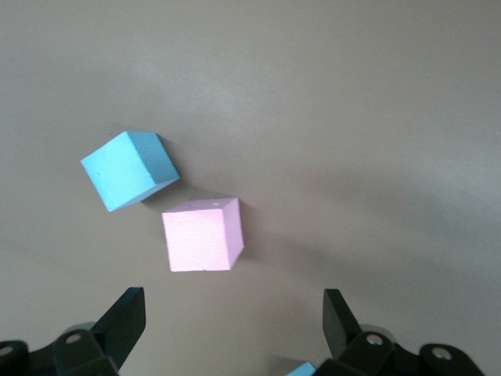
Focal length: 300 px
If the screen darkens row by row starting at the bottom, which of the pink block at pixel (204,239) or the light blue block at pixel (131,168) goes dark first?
The pink block.
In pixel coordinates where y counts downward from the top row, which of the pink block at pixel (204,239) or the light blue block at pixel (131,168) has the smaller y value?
The light blue block.
